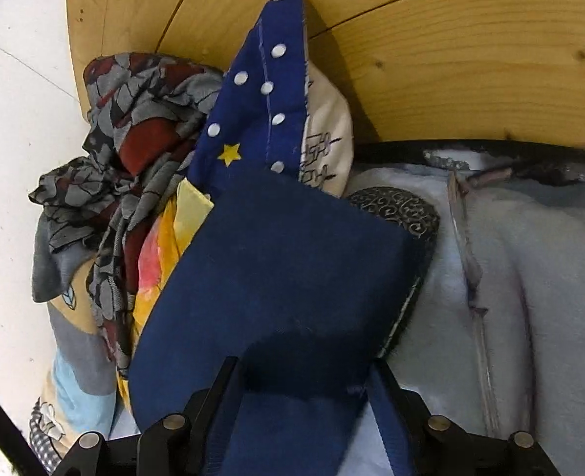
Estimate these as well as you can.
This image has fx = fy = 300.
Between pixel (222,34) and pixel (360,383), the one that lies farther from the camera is pixel (222,34).
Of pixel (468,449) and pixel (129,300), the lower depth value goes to pixel (468,449).
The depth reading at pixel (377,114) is 8 in.
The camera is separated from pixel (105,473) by 2 in.
